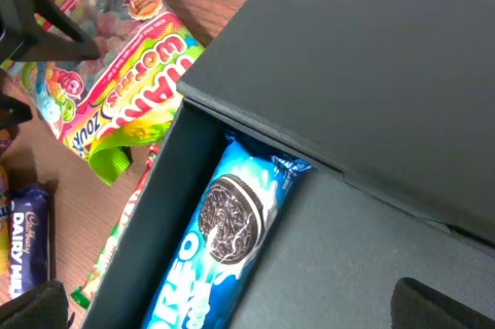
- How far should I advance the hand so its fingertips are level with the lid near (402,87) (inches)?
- 2.7 inches
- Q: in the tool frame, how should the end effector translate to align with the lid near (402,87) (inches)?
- 2.9 inches to the right; 2.0 inches up
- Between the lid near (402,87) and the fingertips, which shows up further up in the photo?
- the lid near (402,87)
